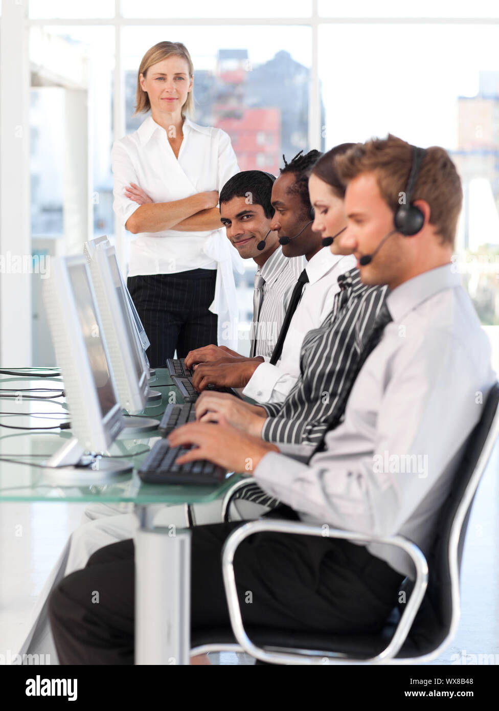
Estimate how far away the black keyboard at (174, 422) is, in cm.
198.8
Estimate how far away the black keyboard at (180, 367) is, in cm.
287.9
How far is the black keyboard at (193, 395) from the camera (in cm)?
244.9
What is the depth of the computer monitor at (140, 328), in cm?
245.2
